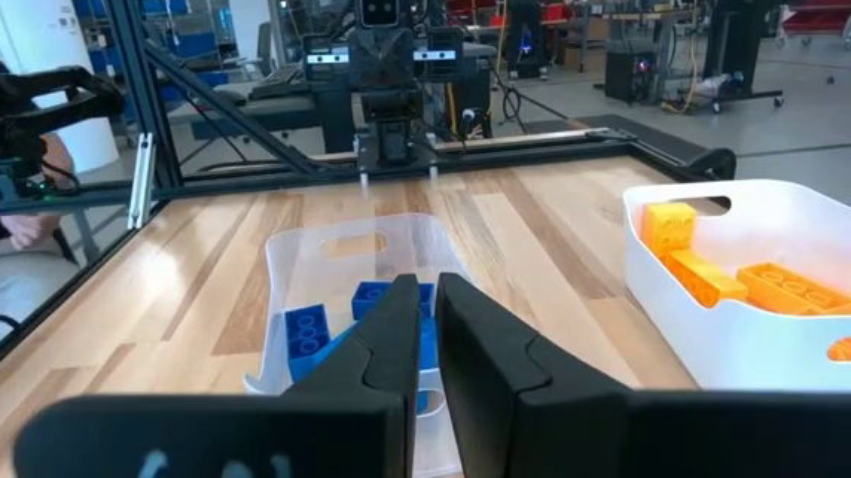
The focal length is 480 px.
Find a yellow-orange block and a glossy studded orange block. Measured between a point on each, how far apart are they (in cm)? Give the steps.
Yellow-orange block: at (667, 231), depth ≈ 37.7 cm
Glossy studded orange block: at (707, 282), depth ≈ 34.3 cm
Difference across the image ≈ 3.6 cm
Depth difference = 37.7 - 34.3 = 3.4 cm
Distance = √(difference across the image² + depth difference²) = √(3.6² + 3.4²) = 5.0 cm
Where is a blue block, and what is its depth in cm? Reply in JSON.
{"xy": [307, 328], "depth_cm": 35.8}
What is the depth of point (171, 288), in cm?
48.9
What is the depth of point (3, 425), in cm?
32.8
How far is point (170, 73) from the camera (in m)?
0.686
